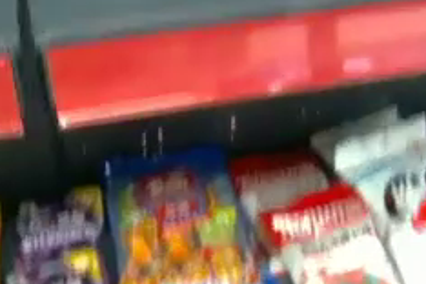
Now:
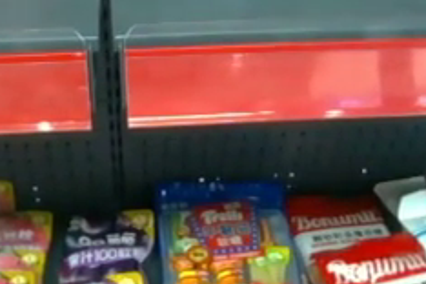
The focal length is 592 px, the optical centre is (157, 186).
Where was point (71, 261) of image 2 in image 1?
[25, 247]
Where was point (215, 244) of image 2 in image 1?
[164, 214]
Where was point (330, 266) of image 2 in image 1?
[275, 222]
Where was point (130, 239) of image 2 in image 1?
[80, 219]
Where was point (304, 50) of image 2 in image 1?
[222, 34]
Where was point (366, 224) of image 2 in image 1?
[306, 177]
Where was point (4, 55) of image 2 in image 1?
out of view
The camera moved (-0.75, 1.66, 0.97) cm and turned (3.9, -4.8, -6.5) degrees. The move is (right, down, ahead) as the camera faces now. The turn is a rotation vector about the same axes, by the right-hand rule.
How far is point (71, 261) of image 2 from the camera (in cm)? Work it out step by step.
In image 1: (25, 247)
Lens distortion: small
With the camera's turn undone = (25, 247) rotated by (-3.9, 4.8, 6.5) degrees = (67, 274)
Parallax in y = 274 - 261 = 13 px
Pixels from centre = 274 - 186 = 88 px
Depth = (focal length * move down - pixels from centre * move ahead) / parallax = (592 * 1.66 - 88 * 0.97) / 13 = (982.72 - 85.36) / 13 = 897.36 / 13 = 69.0 cm
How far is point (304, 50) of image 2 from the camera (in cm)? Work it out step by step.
In image 1: (222, 34)
Lens distortion: small
With the camera's turn undone = (222, 34) rotated by (-3.9, 4.8, 6.5) degrees = (286, 86)
Parallax in y = 86 - 50 = 36 px
Pixels from centre = 86 - 186 = -100 px
Depth = (focal length * move down - pixels from centre * move ahead) / parallax = (592 * 1.66 - (-100) * 0.97) / 36 = (982.72 - (-97)) / 36 = 1079.72 / 36 = 30.0 cm
